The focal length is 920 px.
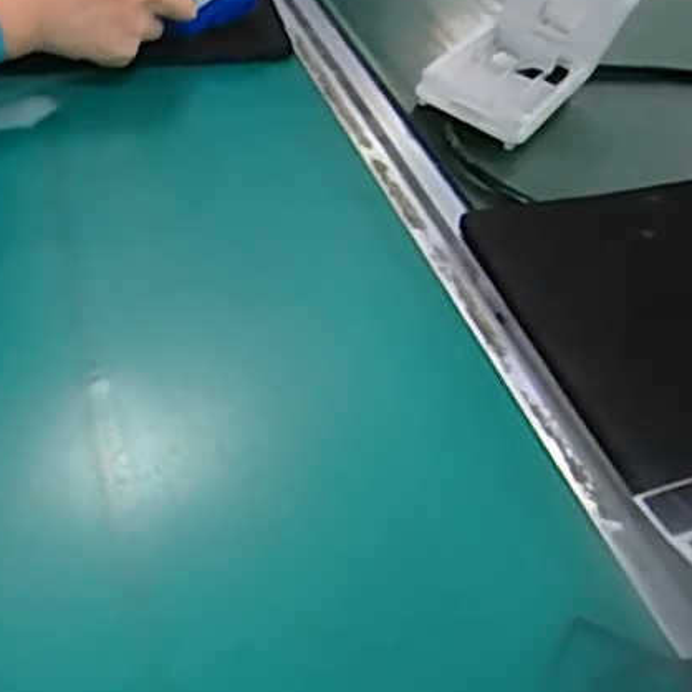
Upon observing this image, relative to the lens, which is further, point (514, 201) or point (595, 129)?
point (595, 129)

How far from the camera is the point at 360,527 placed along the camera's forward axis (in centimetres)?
43.9

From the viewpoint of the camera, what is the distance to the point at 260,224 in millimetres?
532

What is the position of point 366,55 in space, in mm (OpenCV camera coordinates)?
(12, -199, 653)

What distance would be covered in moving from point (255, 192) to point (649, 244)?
21.8 cm

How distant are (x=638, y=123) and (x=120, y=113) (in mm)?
344

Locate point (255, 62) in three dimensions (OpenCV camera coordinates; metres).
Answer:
(-0.061, -0.186, 0.619)

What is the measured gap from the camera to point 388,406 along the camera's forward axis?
453 mm

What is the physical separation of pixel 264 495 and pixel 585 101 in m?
0.37

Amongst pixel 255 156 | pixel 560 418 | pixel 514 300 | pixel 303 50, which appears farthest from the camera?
pixel 303 50

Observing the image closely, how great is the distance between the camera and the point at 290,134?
57.1 cm

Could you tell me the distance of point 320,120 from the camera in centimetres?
58.3

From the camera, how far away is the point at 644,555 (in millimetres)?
359

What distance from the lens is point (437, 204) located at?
0.52 meters

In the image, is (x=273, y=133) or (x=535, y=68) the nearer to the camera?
(x=273, y=133)

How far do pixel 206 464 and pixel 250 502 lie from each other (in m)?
0.03

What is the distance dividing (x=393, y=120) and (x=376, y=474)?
24.6 cm

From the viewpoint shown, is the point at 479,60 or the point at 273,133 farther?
the point at 479,60

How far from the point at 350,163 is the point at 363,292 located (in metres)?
0.10

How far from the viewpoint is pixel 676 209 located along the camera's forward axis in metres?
0.51

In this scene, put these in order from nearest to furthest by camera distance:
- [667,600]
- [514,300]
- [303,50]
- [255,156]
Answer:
[667,600] < [514,300] < [255,156] < [303,50]

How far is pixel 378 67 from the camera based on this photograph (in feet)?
2.13

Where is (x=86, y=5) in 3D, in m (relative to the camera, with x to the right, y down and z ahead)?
(-0.152, -0.198, 0.539)
